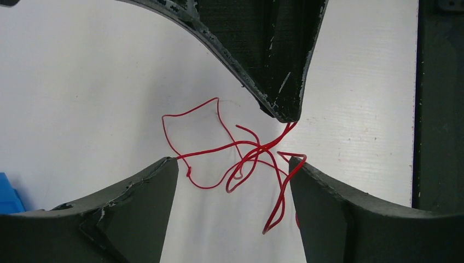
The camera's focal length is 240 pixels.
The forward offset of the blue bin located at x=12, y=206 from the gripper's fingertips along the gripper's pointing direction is 0.030 m.
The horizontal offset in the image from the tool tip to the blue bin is 0.267 m to the left.
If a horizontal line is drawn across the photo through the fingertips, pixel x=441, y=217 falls below it.
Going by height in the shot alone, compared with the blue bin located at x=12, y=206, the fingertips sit higher.
